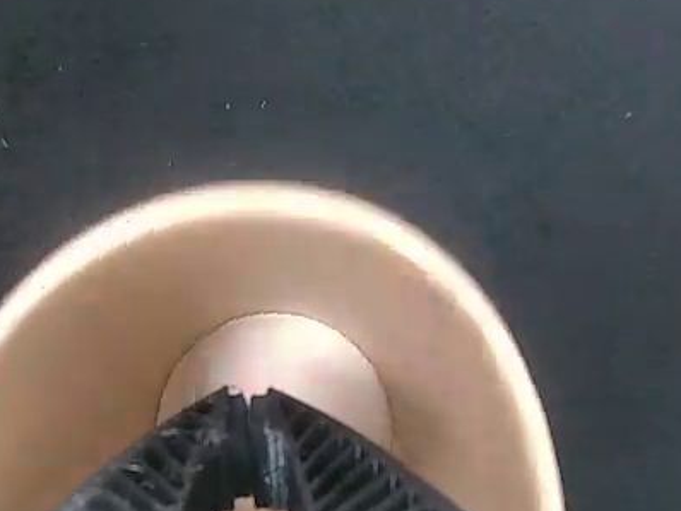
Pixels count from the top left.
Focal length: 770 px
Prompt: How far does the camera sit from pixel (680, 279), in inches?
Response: It's 9.8 in away.

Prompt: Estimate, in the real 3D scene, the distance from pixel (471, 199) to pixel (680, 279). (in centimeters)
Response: Around 7.2 cm.

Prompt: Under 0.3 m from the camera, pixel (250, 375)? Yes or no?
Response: Yes.

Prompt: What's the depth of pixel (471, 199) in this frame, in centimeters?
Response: Maybe 24.5 cm.

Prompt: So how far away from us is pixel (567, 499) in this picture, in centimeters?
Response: It's 21.2 cm away.

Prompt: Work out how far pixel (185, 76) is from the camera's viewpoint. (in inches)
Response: It's 9.6 in away.

